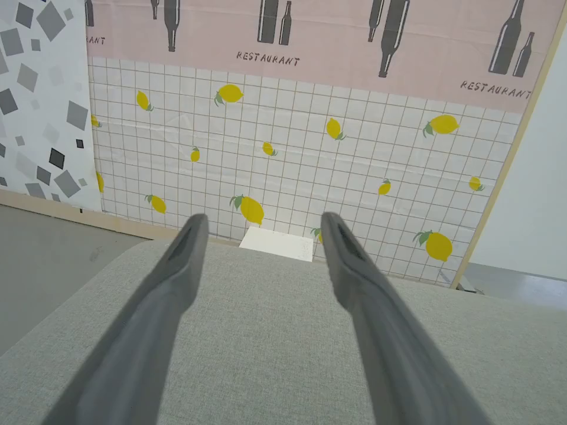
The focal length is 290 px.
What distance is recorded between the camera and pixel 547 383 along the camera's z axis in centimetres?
30.8

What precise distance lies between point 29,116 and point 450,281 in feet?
5.155

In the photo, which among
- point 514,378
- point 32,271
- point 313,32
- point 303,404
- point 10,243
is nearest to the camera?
point 303,404

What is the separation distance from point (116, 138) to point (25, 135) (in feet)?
1.307

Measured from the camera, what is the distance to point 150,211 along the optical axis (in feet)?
3.416

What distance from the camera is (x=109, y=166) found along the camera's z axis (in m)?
0.986

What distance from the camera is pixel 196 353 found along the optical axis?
0.913 feet

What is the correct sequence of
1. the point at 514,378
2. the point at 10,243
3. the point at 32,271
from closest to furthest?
the point at 514,378 → the point at 32,271 → the point at 10,243

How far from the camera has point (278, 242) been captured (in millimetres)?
945

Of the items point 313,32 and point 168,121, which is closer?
point 313,32

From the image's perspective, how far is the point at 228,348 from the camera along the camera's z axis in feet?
0.953

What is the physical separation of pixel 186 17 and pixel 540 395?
3.323ft

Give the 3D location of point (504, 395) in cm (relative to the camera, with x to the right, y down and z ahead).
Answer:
(20.7, 17.2, 28.7)

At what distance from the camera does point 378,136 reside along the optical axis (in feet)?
2.799

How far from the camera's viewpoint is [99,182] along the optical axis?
1017 mm

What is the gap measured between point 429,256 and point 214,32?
3.095 ft

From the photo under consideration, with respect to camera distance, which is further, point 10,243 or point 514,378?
point 10,243

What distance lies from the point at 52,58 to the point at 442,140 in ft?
4.054

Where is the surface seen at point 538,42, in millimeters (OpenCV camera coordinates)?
(628, -418, 728)

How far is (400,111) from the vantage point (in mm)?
821

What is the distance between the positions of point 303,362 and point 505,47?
0.893 meters

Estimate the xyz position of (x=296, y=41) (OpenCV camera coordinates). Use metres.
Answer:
(0.034, -0.465, 0.774)

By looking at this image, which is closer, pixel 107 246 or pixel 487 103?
pixel 487 103
